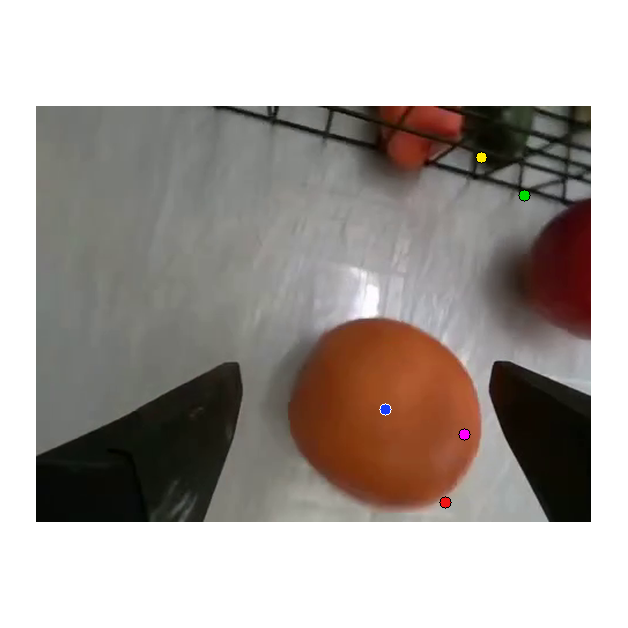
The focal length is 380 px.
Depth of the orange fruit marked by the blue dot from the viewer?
approximately 13.0cm

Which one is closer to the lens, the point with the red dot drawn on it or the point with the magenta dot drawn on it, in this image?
the point with the magenta dot drawn on it

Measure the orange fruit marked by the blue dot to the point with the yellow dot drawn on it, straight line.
approximately 16.8cm

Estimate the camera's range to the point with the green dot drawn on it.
approximately 22.0cm

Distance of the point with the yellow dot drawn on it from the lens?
approximately 21.5cm

